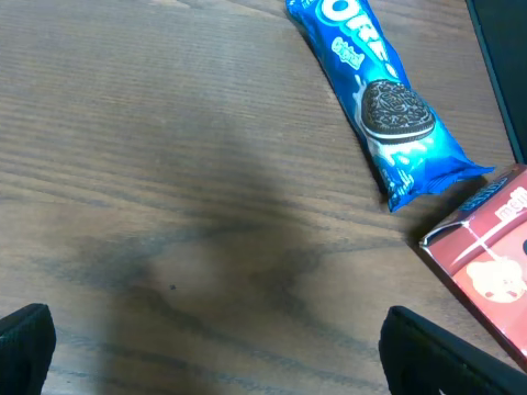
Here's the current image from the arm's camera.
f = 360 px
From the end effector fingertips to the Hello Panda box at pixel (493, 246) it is 16.1 cm.
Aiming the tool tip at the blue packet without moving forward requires 11.6 cm right and 0.5 cm up.
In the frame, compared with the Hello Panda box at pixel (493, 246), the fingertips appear lower.
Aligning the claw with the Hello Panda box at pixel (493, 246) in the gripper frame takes 13.9 cm right and 2.6 cm down.
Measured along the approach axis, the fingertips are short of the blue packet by 11.6 cm.
